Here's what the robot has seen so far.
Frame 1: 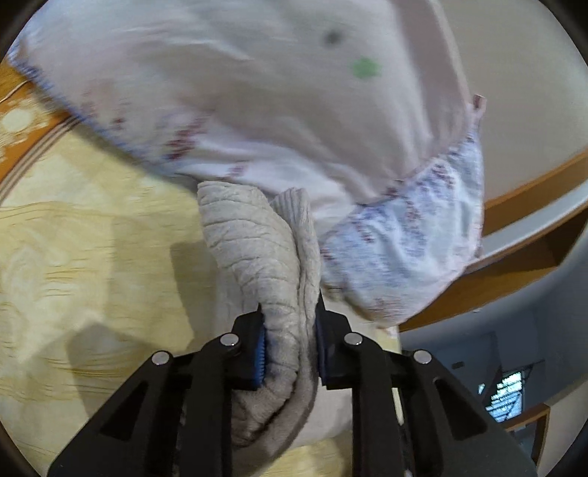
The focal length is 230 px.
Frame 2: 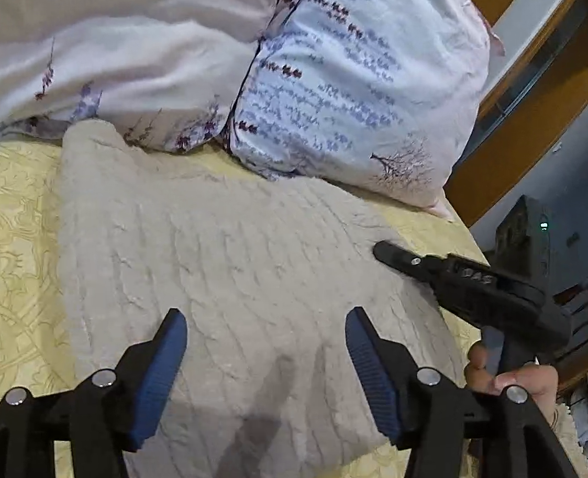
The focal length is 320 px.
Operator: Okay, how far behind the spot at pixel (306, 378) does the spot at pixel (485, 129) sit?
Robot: 51.4 inches
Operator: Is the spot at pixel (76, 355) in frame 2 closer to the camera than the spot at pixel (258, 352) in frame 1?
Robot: no
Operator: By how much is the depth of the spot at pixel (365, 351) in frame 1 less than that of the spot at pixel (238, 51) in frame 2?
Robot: 6.9 inches
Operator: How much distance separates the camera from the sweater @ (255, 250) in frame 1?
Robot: 4.3 inches
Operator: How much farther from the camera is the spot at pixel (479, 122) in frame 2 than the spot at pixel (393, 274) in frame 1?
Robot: 42.3 inches
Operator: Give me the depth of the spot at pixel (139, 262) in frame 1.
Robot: 5.9 inches
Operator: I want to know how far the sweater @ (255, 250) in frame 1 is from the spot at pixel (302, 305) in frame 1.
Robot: 1.4 inches
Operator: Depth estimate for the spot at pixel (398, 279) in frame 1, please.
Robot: 14.0 inches
